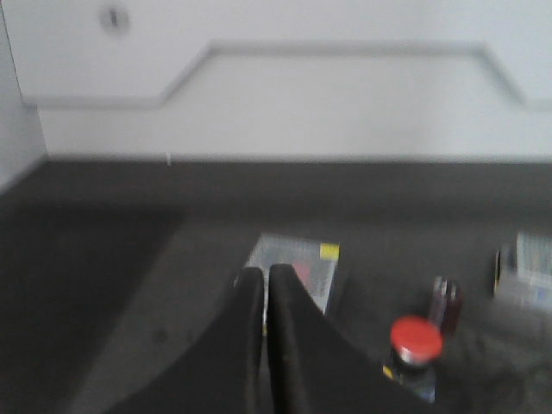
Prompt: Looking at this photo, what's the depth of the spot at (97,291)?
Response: ~511 millimetres.

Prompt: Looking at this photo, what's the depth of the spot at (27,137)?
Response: ~840 millimetres.

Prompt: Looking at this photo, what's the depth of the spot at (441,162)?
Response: ~898 millimetres.

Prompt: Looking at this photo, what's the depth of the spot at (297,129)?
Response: ~898 millimetres.

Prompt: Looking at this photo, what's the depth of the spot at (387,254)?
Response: ~583 millimetres.

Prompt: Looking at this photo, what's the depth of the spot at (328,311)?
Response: ~468 millimetres.

